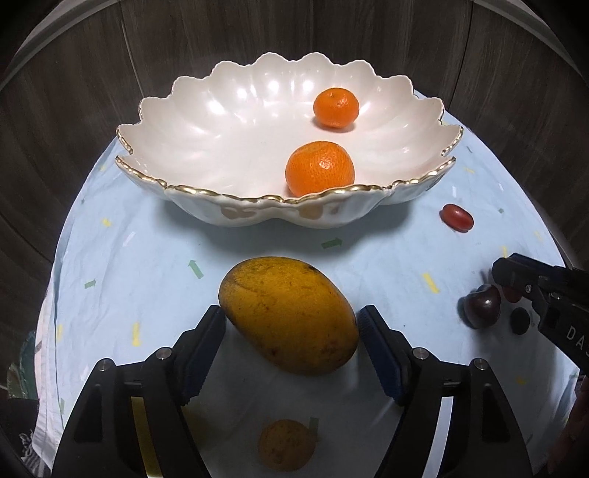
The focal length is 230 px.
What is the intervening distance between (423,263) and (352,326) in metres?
0.077

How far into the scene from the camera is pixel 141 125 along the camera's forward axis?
141mm

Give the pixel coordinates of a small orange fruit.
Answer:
(286, 445)

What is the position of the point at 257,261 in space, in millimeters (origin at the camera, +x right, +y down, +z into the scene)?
(-17, 6, 108)

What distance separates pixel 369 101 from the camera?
21.0 cm

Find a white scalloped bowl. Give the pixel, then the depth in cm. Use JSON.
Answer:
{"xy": [258, 200], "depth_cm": 8.6}

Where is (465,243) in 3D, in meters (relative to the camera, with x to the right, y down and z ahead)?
(0.137, -0.005, 0.140)

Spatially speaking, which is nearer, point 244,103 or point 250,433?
point 250,433

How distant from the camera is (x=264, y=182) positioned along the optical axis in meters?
0.164

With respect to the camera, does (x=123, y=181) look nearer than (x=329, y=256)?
No

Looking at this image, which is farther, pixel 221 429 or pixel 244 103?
pixel 244 103

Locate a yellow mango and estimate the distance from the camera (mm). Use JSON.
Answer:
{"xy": [291, 316], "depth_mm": 88}

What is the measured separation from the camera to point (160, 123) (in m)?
0.166

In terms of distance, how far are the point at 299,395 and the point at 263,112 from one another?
0.894ft

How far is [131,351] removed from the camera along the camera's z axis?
10.4 cm

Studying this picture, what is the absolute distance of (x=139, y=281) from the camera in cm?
12.9

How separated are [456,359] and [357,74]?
30.0 cm

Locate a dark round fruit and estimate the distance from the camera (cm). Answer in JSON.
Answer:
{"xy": [480, 305], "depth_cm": 9.8}

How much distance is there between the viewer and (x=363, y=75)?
203mm

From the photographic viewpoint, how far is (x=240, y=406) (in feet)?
0.306

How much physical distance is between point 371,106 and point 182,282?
0.842ft
